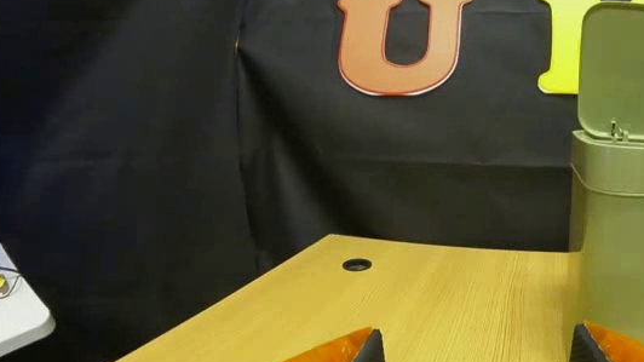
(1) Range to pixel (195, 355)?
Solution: roughly 16.2 inches
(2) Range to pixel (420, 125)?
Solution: roughly 29.9 inches
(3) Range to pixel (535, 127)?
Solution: roughly 25.7 inches
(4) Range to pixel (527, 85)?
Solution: roughly 25.8 inches
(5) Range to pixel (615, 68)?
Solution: roughly 13.4 inches
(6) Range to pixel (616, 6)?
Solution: roughly 12.5 inches
